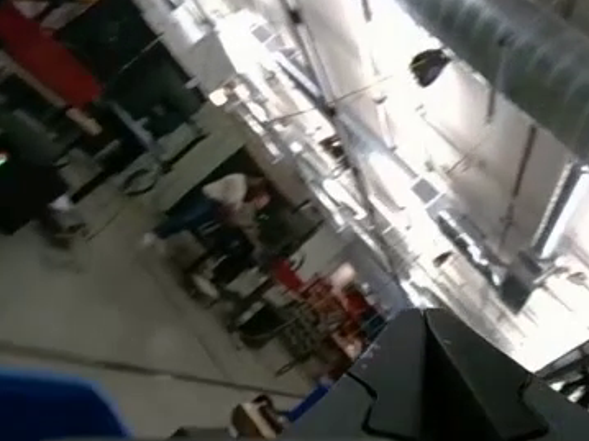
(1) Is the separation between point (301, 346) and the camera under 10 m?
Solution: yep
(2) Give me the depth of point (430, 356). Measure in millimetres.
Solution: 83 mm
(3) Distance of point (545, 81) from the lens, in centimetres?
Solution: 239 cm
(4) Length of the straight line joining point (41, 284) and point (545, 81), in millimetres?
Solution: 3069 mm
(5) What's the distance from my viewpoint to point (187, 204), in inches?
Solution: 218 in
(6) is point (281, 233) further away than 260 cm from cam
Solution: yep
